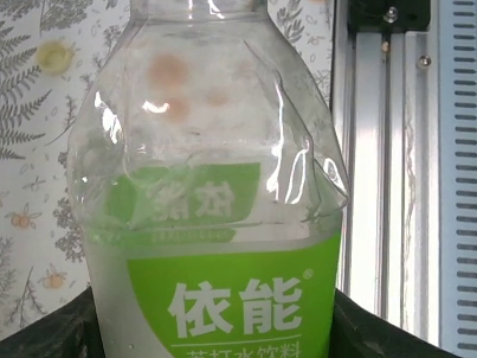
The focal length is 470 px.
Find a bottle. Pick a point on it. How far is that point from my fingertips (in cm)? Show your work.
Where the fingertips would meet: pixel (218, 280), depth ≈ 14.9 cm
Bottle: pixel (207, 172), depth ≈ 8.2 cm
Ahead = object depth - fingertip depth = 8.2 - 14.9 = -6.7 cm
Right of the fingertips ≈ -0.2 cm
Down from the fingertips ≈ -2.7 cm
Total distance = sqrt(ahead^2 + right^2 + down^2) = sqrt((-6.7)^2 + (-0.2)^2 + (-2.7)^2) = 7.2 cm
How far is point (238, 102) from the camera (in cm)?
8.4
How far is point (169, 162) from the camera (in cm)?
8.2
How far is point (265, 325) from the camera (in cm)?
9.1
